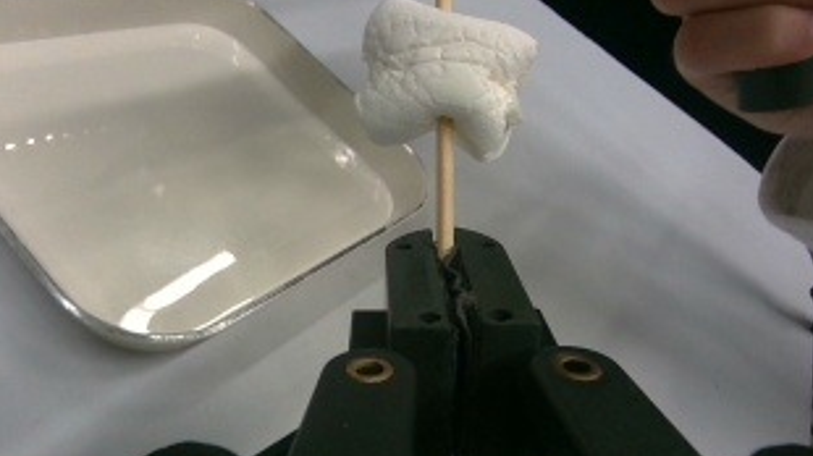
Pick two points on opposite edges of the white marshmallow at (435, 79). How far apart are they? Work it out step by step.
Actual size ≈ 3.6 cm
Opposite edges: (368, 64), (514, 97)
Apparent size = √((514 - 368)² + (97 - 64)²) = 150 px
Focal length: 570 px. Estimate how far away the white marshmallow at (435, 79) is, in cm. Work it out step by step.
Distance = focal length · actual size / apparent size = 570 · 3.6 / 150 = 13.7 cm
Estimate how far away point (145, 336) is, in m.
0.146
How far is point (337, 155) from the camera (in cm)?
24.8
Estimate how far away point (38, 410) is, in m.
0.141
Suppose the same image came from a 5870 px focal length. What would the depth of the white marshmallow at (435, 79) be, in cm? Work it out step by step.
Distance = focal length · actual size / apparent size = 5870 · 3.6 / 150 = 140.9 cm
